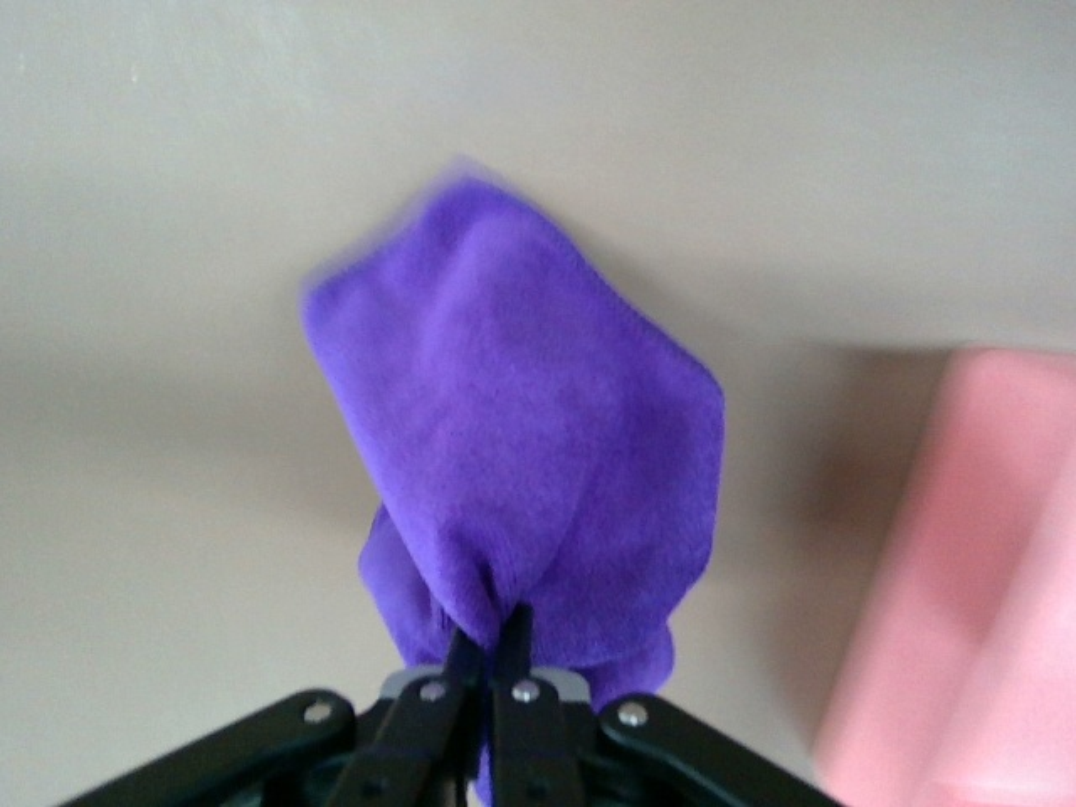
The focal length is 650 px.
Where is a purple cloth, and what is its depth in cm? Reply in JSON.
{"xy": [535, 429], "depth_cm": 19.3}
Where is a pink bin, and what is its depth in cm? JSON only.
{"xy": [954, 696], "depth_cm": 39.0}
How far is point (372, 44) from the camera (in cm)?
27.3
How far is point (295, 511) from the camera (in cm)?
35.3
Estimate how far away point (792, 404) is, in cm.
32.9
